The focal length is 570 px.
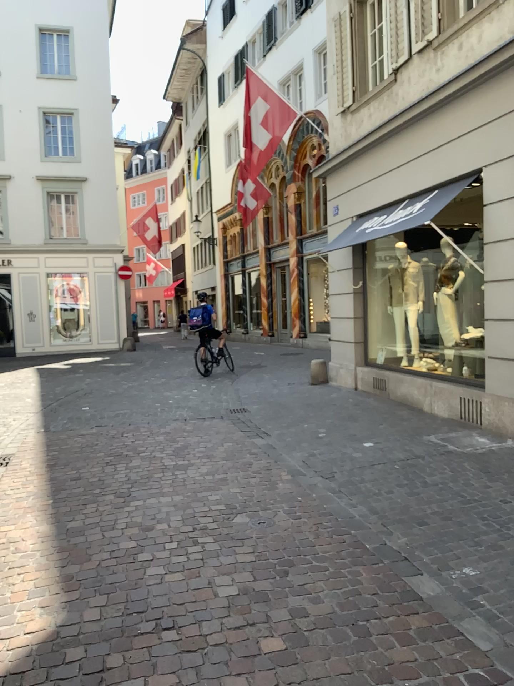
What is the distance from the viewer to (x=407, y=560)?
11.2 ft

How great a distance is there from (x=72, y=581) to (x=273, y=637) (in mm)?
1257

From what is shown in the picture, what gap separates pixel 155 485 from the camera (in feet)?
16.1

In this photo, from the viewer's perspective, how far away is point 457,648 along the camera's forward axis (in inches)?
101

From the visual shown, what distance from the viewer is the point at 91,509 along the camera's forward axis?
4.38 meters

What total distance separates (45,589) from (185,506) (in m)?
1.35

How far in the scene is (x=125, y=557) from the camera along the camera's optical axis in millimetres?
3496

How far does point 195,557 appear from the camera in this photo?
3473 mm

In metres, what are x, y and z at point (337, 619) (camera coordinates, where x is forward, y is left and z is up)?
(2.80, -0.39, -1.36)

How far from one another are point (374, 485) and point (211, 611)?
2226 mm

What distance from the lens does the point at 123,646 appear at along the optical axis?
2611mm

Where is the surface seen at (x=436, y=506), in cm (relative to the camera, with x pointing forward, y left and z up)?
(423, -132, -122)

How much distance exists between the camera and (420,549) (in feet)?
11.7

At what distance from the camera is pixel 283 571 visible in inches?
130

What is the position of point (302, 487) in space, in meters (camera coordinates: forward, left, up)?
(4.76, -0.37, -1.22)
